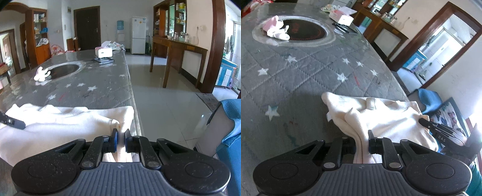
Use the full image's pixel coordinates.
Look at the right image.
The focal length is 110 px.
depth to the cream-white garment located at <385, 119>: 20.5 cm
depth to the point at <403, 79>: 234.4 cm
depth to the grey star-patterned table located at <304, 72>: 18.6 cm
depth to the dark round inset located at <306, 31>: 27.8 cm
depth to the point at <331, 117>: 15.8 cm
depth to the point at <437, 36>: 238.1 cm
